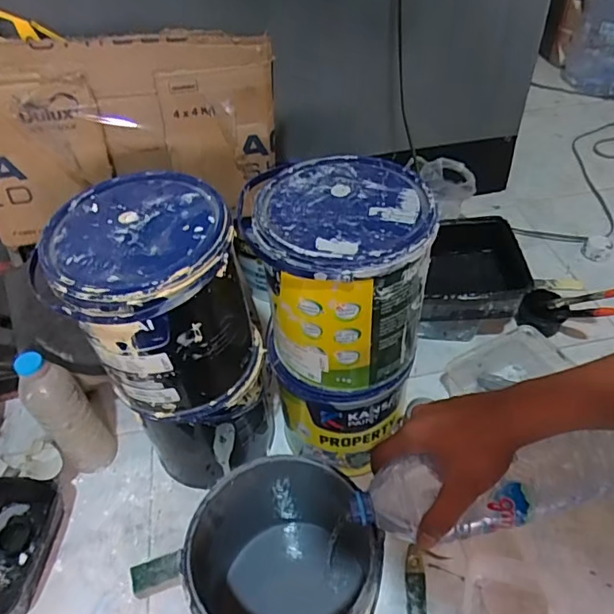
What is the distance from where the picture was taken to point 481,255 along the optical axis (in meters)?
0.913

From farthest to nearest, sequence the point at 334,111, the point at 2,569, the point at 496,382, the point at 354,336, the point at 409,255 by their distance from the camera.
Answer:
the point at 334,111, the point at 496,382, the point at 2,569, the point at 354,336, the point at 409,255

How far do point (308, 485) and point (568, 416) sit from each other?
0.289 m

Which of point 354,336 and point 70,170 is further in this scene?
point 70,170

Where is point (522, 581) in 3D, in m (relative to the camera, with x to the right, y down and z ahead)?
(0.258, 0.329, 0.614)

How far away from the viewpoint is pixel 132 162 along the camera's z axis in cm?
70.1

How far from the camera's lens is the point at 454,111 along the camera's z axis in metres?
0.990

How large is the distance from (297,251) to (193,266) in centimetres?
9.3

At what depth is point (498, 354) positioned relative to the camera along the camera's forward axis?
0.869 metres

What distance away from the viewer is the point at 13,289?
0.687 meters

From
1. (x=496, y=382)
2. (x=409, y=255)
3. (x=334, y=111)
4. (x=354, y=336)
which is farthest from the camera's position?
(x=334, y=111)

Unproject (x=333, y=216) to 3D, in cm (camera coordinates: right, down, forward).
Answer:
(2.6, -8.7, 50.0)

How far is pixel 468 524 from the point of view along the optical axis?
1.524 ft

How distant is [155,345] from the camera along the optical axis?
49.6 cm

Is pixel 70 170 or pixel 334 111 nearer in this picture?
pixel 70 170

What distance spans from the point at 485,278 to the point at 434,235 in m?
0.460

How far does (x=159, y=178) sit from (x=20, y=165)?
0.760ft

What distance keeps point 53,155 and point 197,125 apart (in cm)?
18.1

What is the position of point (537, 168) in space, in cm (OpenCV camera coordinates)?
(53.9, -32.4, 121.0)

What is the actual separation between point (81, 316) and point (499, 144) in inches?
37.39

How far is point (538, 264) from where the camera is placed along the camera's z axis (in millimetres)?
1022

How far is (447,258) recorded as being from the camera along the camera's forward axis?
918 mm

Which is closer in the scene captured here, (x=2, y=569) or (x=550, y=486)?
(x=550, y=486)
